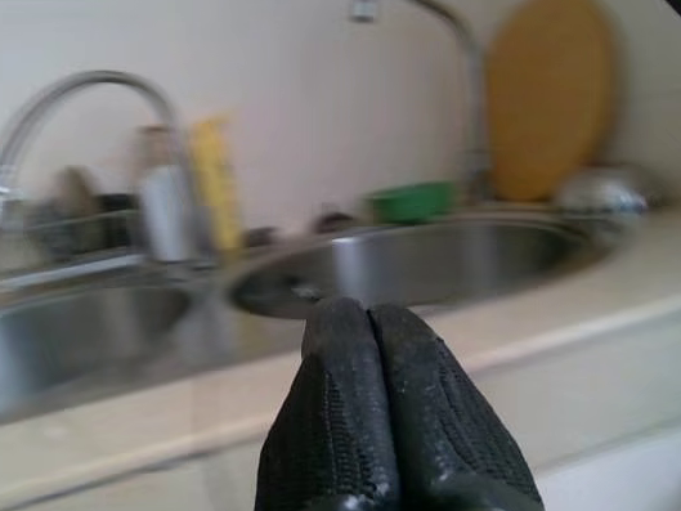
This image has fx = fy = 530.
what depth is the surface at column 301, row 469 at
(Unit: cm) 6.0cm.
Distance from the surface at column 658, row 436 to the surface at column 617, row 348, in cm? 7.5cm.
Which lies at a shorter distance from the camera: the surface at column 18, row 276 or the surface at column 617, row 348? The surface at column 617, row 348.
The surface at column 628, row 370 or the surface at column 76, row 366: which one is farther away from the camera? The surface at column 76, row 366.
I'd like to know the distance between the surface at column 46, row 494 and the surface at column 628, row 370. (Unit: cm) 32.0cm.
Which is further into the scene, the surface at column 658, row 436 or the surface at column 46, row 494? The surface at column 658, row 436.
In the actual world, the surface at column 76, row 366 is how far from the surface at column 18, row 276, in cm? 14.3cm.
